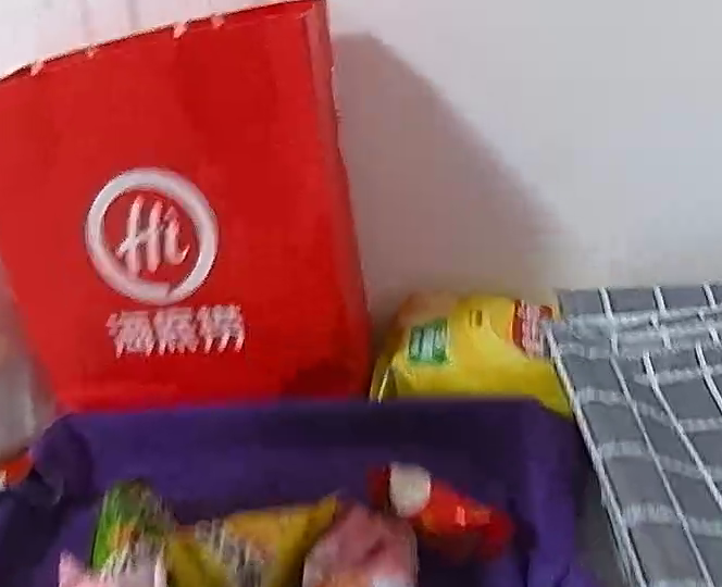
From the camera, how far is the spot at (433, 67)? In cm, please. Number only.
43.8
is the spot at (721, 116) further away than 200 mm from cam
yes
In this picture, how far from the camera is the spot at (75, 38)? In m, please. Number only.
0.432
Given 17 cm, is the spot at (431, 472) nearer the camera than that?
no
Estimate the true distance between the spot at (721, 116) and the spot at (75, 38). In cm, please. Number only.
45.9
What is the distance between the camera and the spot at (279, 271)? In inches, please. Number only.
15.3
